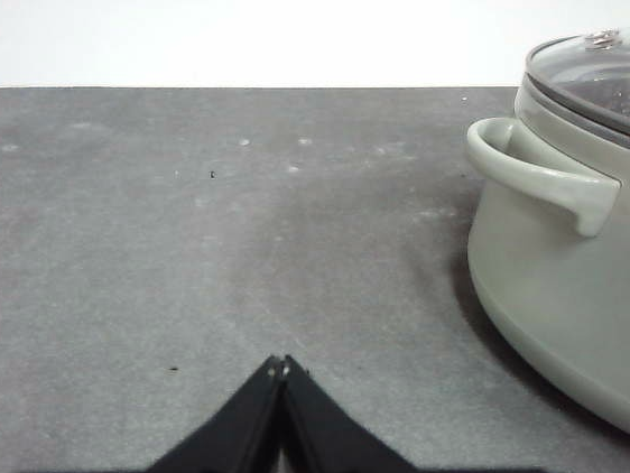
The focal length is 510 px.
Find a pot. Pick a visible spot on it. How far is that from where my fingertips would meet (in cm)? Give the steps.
Where the fingertips would meet: at (279, 372), depth ≈ 13.3 cm
Pot: at (548, 241), depth ≈ 22.4 cm
Ahead = object depth − fingertip depth = 22.4 − 13.3 = 9.1 cm
Right of the fingertips ≈ 11.8 cm
Down from the fingertips ≈ -3.9 cm
Straight-line distance = √(ahead² + right² + down²) = √(9.1² + 11.8² + (-3.9)²) = 15.4 cm
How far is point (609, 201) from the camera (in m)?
0.191
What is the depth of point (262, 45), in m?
0.680
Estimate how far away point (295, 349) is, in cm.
28.8
